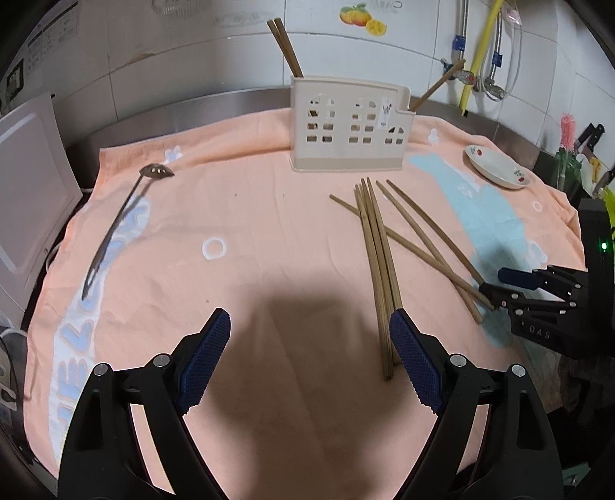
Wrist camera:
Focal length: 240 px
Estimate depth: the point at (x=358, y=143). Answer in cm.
Approximately 32.3 cm.

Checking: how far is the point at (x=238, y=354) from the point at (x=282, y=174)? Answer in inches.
Approximately 10.2 in.

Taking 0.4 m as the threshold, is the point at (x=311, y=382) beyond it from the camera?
No.

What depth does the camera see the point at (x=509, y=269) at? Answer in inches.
Approximately 7.7 in.

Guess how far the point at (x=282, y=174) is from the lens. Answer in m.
Approximately 0.336 m.

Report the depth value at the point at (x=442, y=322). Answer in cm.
Approximately 18.0 cm.

